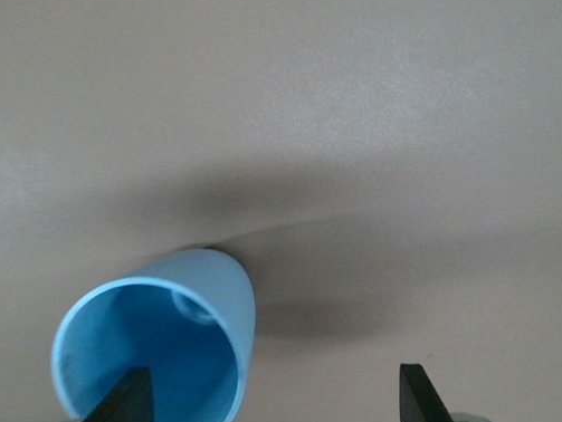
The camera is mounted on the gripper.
> Between point (202,317) and point (201,268), which is at greater depth?
point (202,317)
> How far off is point (436,185) from whoever took this picture, in cm?
26 cm
> what depth is point (253,61) at
(Unit: cm)
26 cm
> From this vantage point, how far off is point (301,368), in cm?
28 cm
> Depth reading at point (93,73), in cm?
27 cm
> What is the depth value of point (174,181), in cm?
27 cm
